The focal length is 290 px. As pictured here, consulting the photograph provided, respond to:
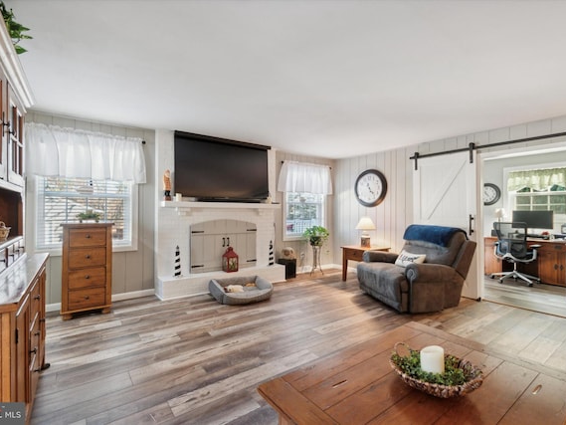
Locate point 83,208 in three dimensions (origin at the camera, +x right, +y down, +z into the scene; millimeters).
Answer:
(-2619, -53, 3657)

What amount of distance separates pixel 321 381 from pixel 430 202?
4.14m

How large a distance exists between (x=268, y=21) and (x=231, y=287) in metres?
3.29

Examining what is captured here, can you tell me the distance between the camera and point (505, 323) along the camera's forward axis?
3.36 meters

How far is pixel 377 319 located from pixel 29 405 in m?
3.10

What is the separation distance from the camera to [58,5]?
5.30 feet

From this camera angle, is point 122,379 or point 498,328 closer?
point 122,379

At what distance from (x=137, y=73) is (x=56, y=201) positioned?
7.27 feet

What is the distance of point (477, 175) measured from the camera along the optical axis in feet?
13.9

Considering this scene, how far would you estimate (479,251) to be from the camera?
424 cm

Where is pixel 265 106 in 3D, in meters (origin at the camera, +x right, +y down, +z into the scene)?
(-0.20, -1.19, 3.19)

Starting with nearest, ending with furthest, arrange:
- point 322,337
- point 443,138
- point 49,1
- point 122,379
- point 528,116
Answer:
point 49,1, point 122,379, point 322,337, point 528,116, point 443,138

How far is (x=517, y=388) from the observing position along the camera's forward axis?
132 cm

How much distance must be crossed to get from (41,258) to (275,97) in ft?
8.21

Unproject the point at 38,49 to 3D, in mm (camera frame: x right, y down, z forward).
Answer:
(-1787, -1190, 2029)

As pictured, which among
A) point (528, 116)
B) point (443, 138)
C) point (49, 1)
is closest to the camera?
point (49, 1)

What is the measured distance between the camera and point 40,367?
2.01 metres

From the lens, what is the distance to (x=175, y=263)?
4.17 meters

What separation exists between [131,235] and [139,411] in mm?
2709

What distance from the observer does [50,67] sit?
7.52 ft

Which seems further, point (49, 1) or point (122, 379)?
point (122, 379)

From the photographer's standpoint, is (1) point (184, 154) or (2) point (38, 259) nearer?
(2) point (38, 259)

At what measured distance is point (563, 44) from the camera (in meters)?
2.04
